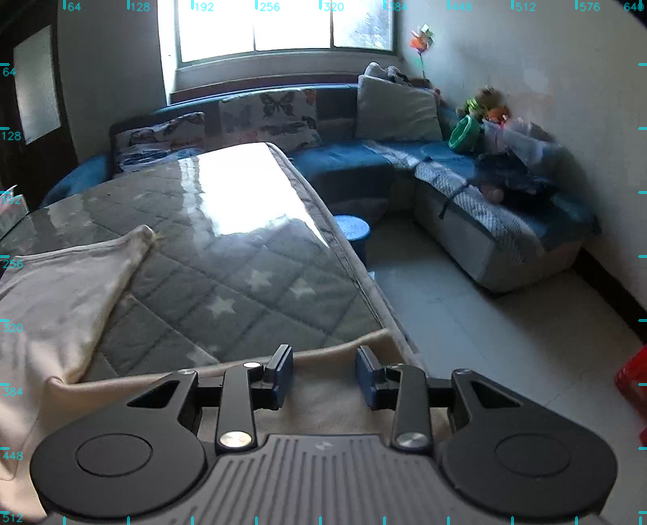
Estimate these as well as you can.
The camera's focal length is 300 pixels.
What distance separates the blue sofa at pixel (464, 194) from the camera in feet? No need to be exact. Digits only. 4
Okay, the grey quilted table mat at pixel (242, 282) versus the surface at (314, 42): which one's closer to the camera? grey quilted table mat at pixel (242, 282)
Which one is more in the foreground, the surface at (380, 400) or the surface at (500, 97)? surface at (380, 400)
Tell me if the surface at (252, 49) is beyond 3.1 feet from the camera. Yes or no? Yes
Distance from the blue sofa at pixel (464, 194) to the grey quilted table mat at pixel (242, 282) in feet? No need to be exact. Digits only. 4
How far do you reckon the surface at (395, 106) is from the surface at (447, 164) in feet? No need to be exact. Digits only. 2
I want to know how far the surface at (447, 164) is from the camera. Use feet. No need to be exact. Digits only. 5
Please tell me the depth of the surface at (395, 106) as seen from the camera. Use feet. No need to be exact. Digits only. 6
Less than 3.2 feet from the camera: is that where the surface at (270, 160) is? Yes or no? Yes
